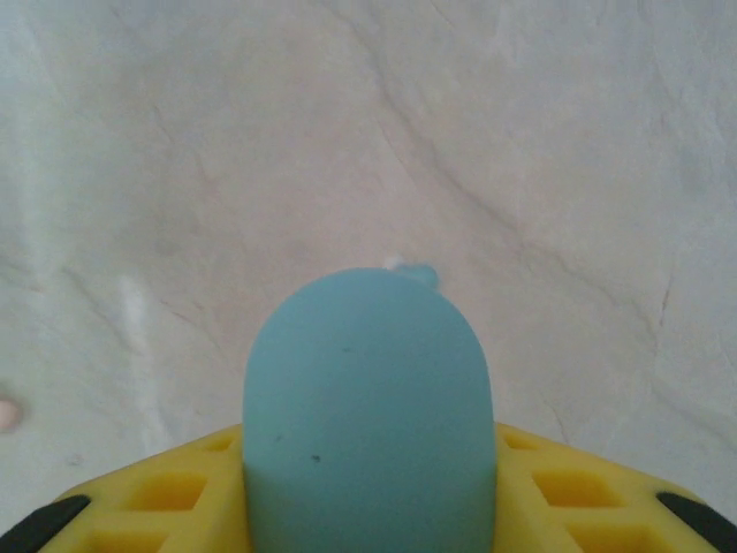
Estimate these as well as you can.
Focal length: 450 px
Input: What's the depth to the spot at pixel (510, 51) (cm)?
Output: 24.0 centimetres
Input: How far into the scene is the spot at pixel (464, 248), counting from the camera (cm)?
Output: 21.8 centimetres
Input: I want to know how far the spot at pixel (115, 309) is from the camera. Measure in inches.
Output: 8.8 inches
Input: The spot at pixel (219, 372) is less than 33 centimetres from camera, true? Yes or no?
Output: Yes
